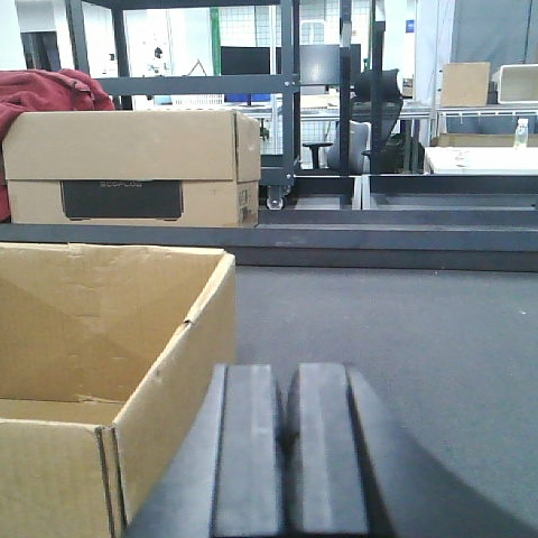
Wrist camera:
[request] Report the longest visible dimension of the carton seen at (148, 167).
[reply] ~51.5 cm
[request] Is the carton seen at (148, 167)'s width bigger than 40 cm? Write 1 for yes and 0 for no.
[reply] 0
